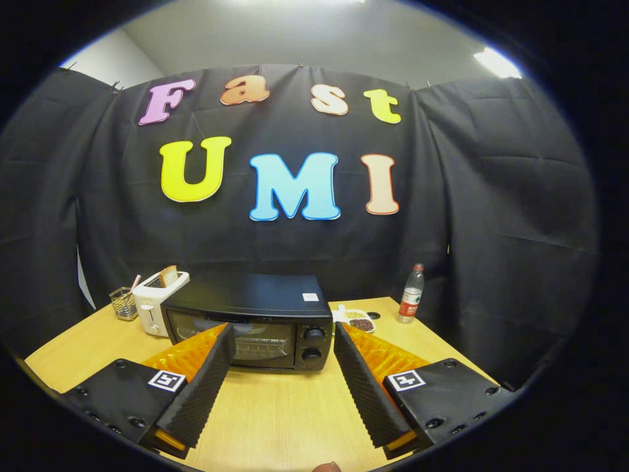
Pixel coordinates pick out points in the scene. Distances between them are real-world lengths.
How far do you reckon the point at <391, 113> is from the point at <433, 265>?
83.5cm or so.
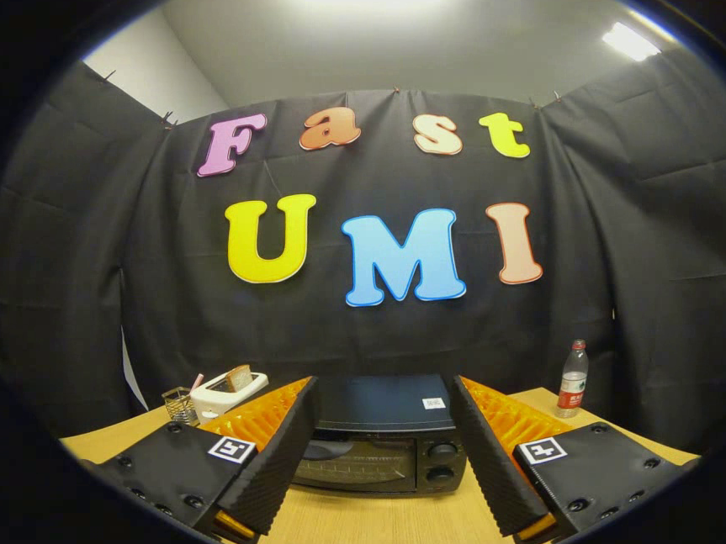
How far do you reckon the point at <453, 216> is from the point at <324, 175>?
43.2cm or so.
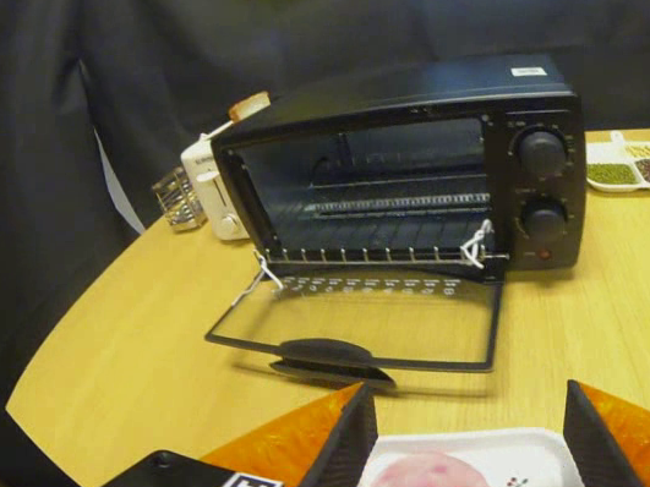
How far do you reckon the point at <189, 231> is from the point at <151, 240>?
10.2cm or so.
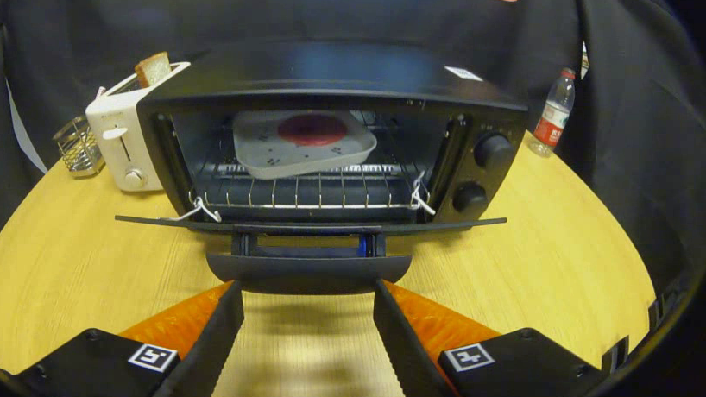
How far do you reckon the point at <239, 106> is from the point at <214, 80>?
4.5cm or so.
